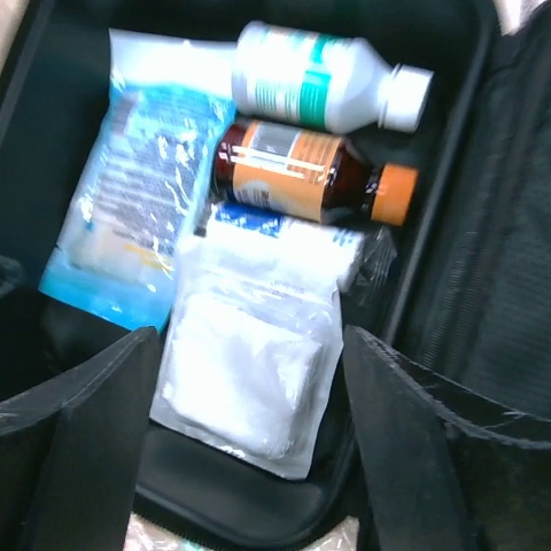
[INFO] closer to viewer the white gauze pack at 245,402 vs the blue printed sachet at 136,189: white gauze pack
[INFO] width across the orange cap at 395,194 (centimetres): 1.6
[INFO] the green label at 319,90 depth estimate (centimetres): 22.7
